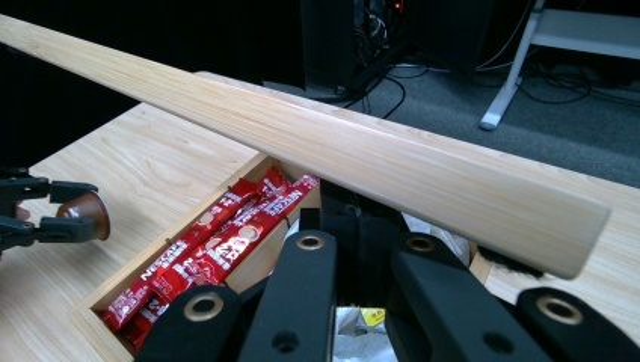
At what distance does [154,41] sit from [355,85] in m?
0.89

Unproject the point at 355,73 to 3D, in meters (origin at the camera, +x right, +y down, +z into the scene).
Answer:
(0.176, -0.527, 1.604)

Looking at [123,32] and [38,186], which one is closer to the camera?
[38,186]

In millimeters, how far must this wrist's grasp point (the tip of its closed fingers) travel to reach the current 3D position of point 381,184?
40

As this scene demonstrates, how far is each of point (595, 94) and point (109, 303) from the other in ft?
6.68

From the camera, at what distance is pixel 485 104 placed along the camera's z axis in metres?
1.57

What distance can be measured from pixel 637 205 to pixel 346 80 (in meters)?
1.36

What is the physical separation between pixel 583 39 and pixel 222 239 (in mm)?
1741

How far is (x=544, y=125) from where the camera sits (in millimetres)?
1424

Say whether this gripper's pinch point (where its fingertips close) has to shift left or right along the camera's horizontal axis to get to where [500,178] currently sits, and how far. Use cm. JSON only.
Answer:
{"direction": "right", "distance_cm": 2.5}

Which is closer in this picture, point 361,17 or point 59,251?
point 59,251

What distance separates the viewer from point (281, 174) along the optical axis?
34.6cm

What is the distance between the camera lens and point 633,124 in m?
1.38

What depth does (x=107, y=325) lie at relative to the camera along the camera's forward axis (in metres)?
0.23

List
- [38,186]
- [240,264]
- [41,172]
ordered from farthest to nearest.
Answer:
1. [41,172]
2. [38,186]
3. [240,264]

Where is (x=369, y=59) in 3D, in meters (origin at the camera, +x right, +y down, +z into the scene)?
(0.258, -0.632, 1.706)

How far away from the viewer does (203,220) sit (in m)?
0.27

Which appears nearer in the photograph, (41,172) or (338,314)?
(338,314)

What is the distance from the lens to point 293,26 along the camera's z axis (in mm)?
1439

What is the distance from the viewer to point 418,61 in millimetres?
1931

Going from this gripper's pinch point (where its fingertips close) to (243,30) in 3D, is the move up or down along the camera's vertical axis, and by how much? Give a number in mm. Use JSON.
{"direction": "up", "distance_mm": 654}

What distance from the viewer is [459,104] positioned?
5.234 feet

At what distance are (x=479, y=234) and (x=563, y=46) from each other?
1.79 m

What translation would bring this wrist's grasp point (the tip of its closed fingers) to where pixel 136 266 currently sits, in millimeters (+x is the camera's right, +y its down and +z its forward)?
(-149, 59, 137)

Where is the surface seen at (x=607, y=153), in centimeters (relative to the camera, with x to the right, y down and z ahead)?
(112.8, -10.9, 127.5)

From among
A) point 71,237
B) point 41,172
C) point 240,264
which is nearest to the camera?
point 240,264

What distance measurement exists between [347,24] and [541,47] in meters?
1.12
